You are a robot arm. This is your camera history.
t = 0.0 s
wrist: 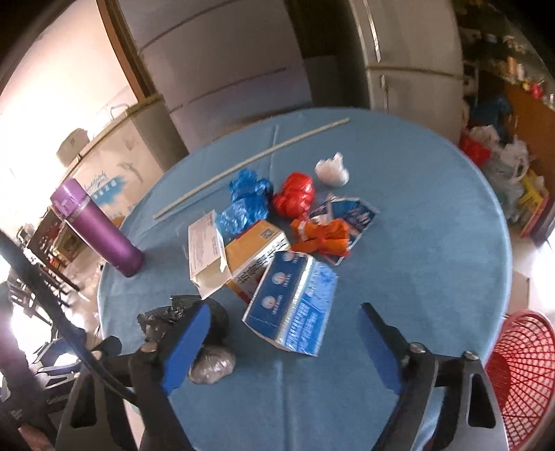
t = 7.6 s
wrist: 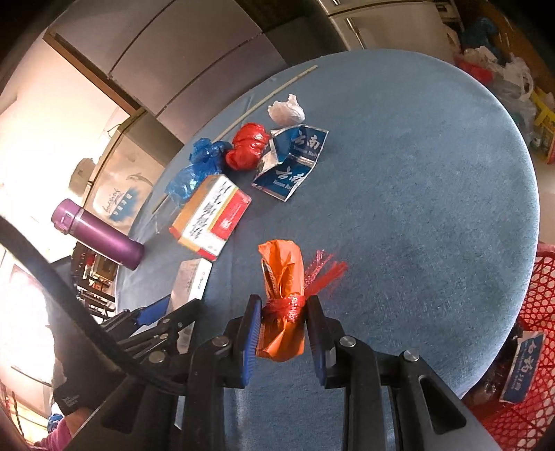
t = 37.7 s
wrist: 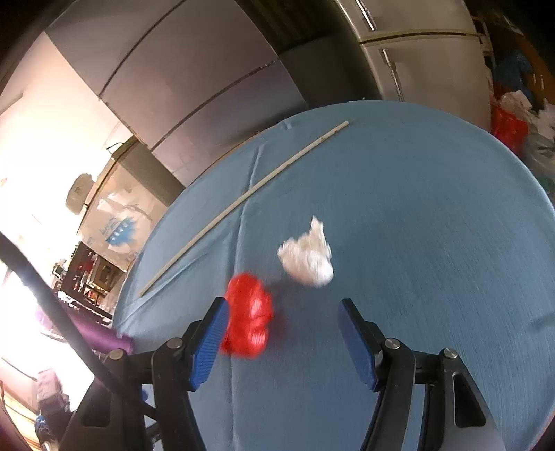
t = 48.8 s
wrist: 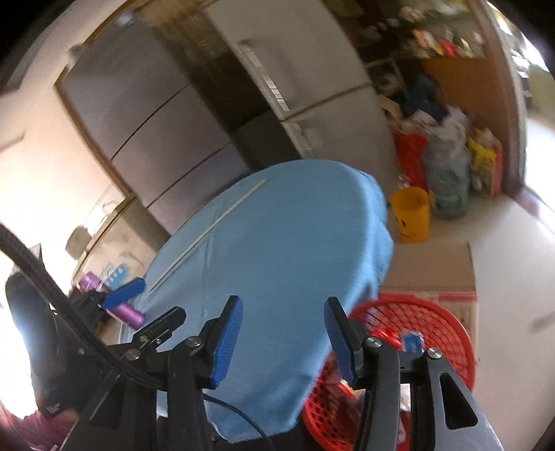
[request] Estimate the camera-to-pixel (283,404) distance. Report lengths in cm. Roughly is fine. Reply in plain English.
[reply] 22 centimeters, roughly.
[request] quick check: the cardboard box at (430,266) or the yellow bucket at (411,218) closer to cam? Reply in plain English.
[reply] The cardboard box, by the look of it.
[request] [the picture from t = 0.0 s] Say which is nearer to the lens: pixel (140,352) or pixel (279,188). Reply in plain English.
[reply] The nearer one is pixel (140,352).
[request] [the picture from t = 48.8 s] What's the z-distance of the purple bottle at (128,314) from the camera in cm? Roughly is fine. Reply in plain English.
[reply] I'd estimate 47 centimeters.
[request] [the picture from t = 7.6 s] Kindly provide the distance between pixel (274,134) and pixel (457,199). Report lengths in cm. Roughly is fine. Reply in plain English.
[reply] 19 centimeters
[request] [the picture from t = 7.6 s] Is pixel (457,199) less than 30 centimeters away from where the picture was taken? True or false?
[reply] true
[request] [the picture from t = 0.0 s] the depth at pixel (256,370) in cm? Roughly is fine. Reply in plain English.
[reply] The depth is 19 centimeters.
